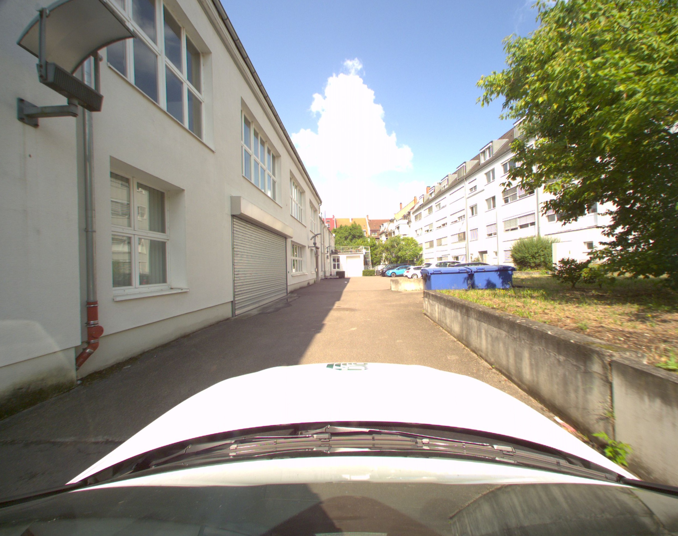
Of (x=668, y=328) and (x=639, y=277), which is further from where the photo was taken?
(x=639, y=277)

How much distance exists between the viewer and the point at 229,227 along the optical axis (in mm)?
7951

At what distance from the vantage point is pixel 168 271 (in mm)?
6254

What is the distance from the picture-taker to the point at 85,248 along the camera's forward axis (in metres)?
3.57

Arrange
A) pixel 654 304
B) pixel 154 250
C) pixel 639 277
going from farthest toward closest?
pixel 154 250, pixel 639 277, pixel 654 304

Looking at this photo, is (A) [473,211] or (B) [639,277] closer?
(B) [639,277]

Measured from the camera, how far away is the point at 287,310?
9.04 m

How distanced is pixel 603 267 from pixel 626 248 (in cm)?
194

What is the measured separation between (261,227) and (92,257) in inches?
272

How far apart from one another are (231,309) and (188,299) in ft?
7.26

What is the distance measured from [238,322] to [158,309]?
8.06 ft

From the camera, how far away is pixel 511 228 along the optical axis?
25832mm

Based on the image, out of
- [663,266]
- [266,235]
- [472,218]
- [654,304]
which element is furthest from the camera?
[472,218]

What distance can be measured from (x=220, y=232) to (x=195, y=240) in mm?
985

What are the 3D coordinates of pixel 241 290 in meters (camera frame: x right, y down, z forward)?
(-3.48, 0.79, 8.67)

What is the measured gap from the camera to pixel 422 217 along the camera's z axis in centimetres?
4961

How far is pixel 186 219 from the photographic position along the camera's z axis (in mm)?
6559

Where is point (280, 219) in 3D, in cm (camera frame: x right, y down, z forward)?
(-336, -246, 1342)

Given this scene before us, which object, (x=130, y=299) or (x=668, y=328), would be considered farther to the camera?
(x=130, y=299)

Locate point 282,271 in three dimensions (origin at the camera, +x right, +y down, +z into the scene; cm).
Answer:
(-328, 28, 1368)

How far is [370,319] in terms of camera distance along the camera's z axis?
7.01m

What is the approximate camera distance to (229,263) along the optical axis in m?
7.90

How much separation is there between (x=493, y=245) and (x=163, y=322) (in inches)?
1232
